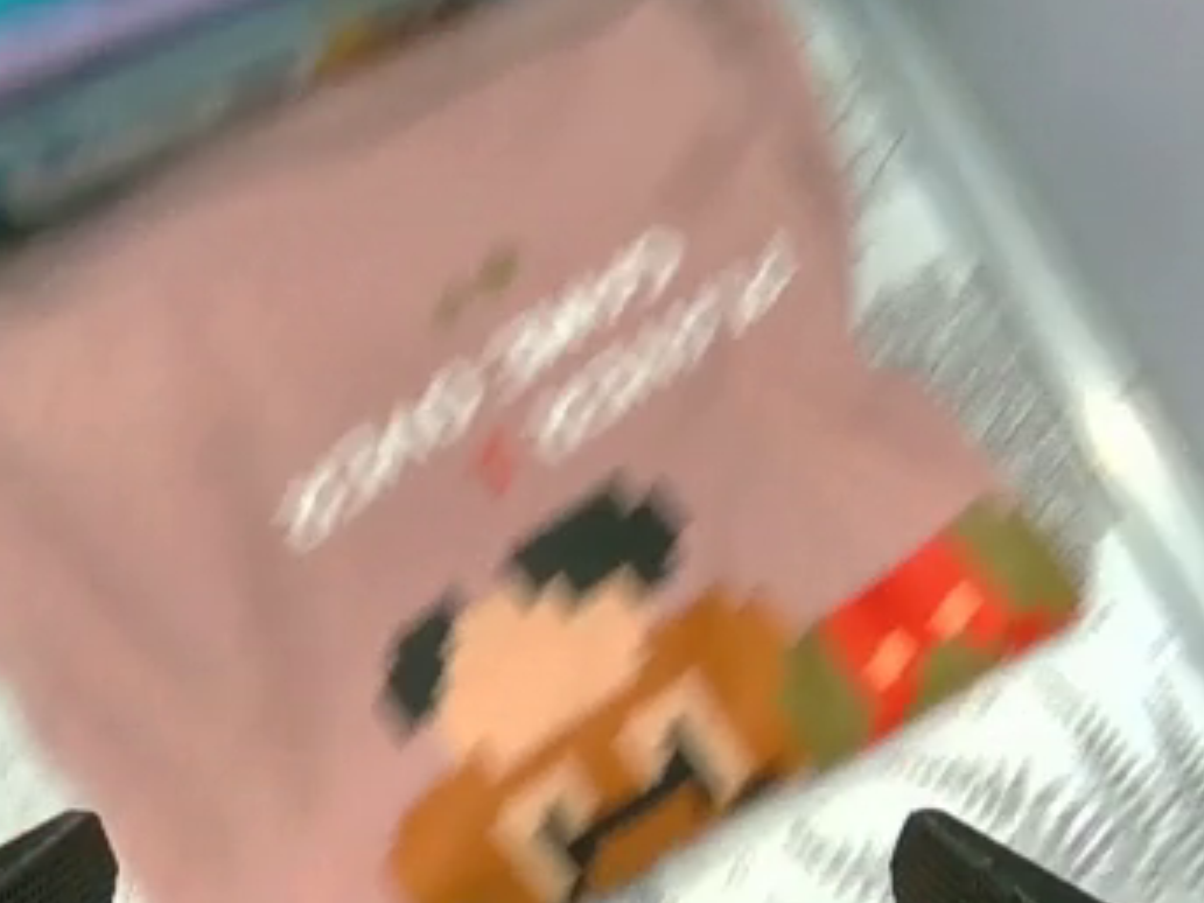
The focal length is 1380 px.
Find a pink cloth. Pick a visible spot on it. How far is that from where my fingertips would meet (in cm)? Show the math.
Where the fingertips would meet: pixel (499, 840), depth ~ 14.9 cm
Pink cloth: pixel (383, 491), depth ~ 33.3 cm
Forward = object depth - fingertip depth = 33.3 - 14.9 = 18.4 cm
Right of the fingertips ~ -3.0 cm
Down from the fingertips ~ -6.1 cm
Total distance = sqrt(forward**2 + right**2 + down**2) = sqrt(18.4**2 + (-3.0)**2 + (-6.1)**2) = 19.6 cm
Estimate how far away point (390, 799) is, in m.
0.316
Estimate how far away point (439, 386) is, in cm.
33.6
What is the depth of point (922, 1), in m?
0.354
